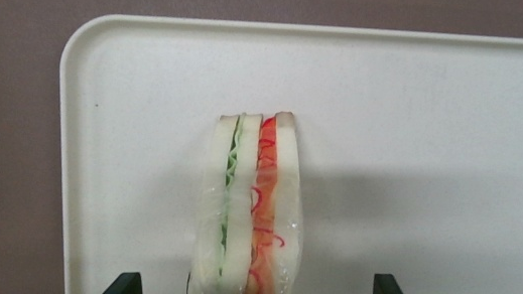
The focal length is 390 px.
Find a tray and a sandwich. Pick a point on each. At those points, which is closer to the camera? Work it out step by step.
Tray: at (448, 139), depth ≈ 25.3 cm
Sandwich: at (247, 250), depth ≈ 16.8 cm
Depths: 16.8 < 25.3
Closer to the camera: sandwich
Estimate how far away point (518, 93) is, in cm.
25.3
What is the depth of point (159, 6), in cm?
23.4
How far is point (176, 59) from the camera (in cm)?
23.6
